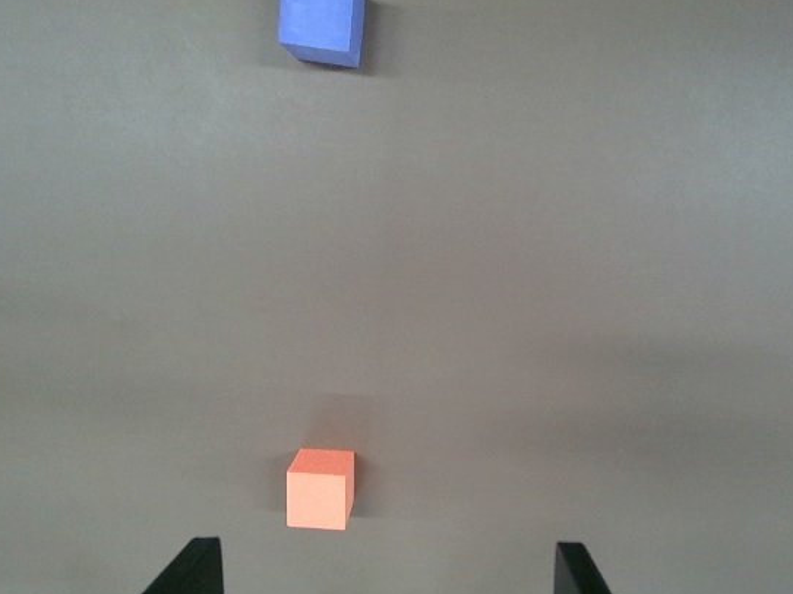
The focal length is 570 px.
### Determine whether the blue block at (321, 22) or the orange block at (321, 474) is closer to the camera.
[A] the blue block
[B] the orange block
[A] the blue block

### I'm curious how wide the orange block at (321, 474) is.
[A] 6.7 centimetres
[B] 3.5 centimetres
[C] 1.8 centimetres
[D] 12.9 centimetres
[A] 6.7 centimetres

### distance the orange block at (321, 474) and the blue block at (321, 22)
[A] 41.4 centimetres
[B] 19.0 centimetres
[A] 41.4 centimetres

